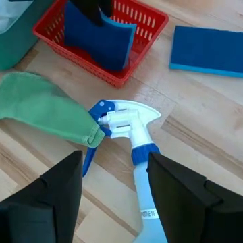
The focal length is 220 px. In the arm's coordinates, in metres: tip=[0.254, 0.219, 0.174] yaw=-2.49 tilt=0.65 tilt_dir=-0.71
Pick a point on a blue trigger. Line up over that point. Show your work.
Blue trigger: pixel (103, 108)
Going straight down, the gripper lands at: (126, 175)
Error right in the image ≈ -0.024 m
Error up in the image ≈ 0.079 m
Image right, in the arm's axes = (cos(yaw), sin(yaw)) = (cos(-2.49), sin(-2.49)) = (-0.795, -0.606)
Image up, in the arm's axes = (-sin(yaw), cos(yaw)) = (0.606, -0.795)
Move = error right * image right + error up * image up = -0.024 * (-0.795, -0.606) + 0.079 * (0.606, -0.795) = (0.067, -0.048) m
Goal = tip + move = (0.254, 0.219) + (0.067, -0.048) = (0.321, 0.171) m
Length of the move = sqrt(0.067^2 + (-0.048)^2) = 0.082 m
Lined up to begin with (within 0.02 m)? 0.082 >= 0.02, so no
